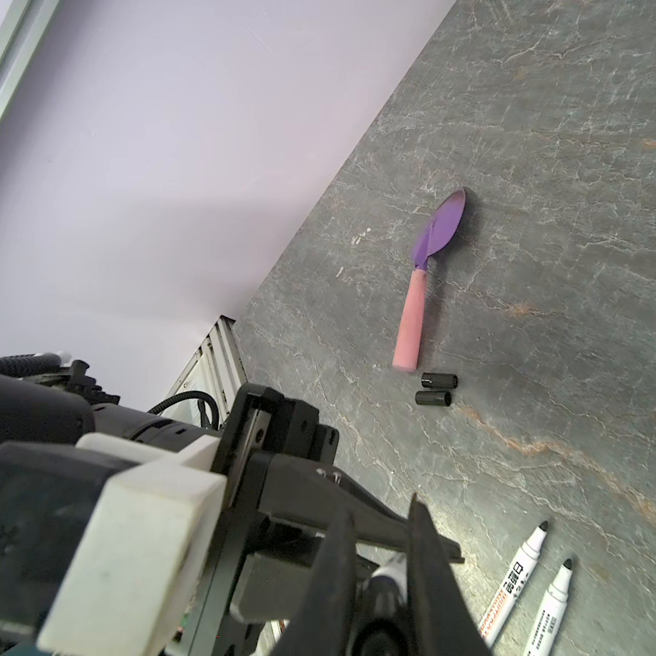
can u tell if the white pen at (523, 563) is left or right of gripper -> Right.
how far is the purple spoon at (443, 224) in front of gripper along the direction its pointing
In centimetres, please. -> Approximately 34.0 centimetres.
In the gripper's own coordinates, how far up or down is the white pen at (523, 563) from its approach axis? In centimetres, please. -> 17.6 centimetres down.
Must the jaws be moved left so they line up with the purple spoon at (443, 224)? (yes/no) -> No.
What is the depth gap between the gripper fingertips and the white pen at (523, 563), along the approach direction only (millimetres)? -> Approximately 101 millimetres.
